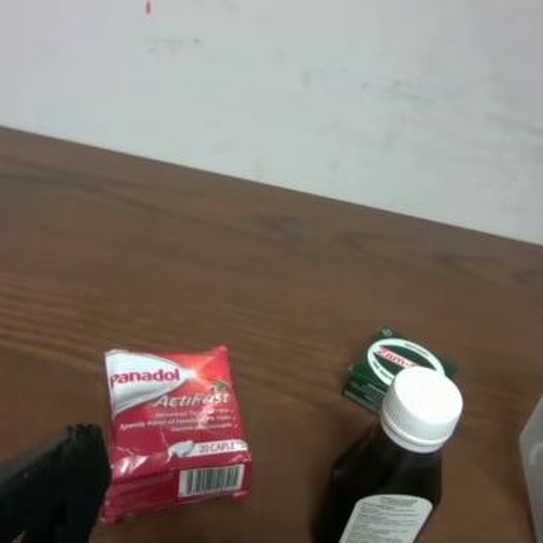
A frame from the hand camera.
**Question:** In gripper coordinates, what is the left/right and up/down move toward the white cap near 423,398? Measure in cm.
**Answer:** In the end effector's frame, pointing the fingers straight at the white cap near 423,398 calls for a shift of 3.8 cm to the right and 5.8 cm down.

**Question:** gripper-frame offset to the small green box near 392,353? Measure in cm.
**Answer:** Move the gripper 4.6 cm to the right, 13.3 cm down and 21.7 cm forward.

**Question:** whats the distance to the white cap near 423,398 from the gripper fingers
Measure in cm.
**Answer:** 10.8 cm in a straight line.

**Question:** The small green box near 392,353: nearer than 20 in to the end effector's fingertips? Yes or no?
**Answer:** yes

